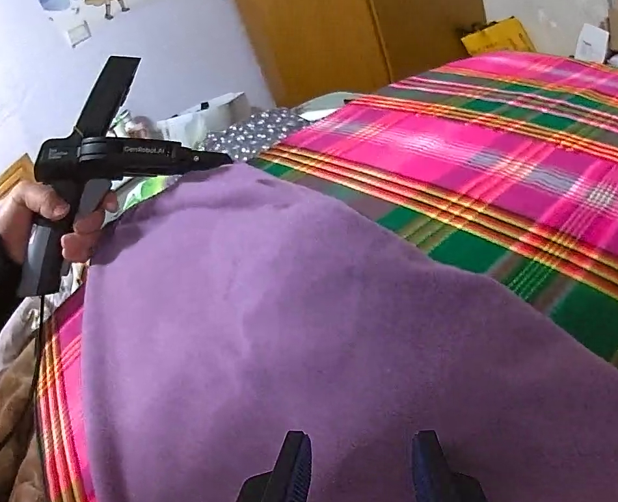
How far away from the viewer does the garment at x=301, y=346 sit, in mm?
~167 mm
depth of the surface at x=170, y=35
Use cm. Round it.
~148 cm
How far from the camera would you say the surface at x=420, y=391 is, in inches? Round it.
~5 in
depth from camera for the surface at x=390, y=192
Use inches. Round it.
~11 in
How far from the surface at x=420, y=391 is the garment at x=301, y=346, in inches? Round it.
~2 in
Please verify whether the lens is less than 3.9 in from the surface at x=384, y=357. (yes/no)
no
